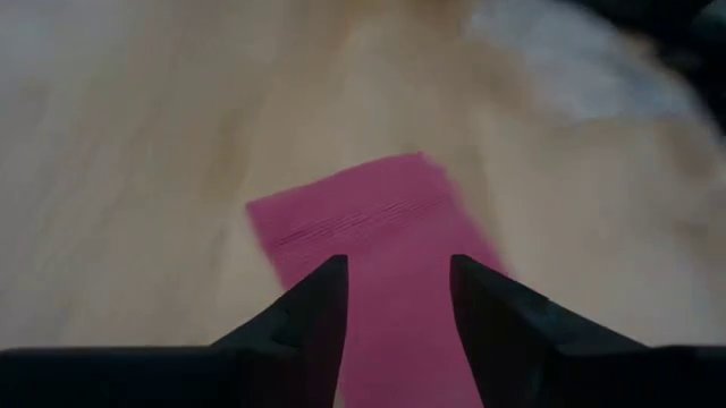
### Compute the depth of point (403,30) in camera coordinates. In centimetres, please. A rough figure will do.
approximately 25cm

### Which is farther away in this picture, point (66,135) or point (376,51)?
point (376,51)

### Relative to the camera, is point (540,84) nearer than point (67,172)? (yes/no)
no

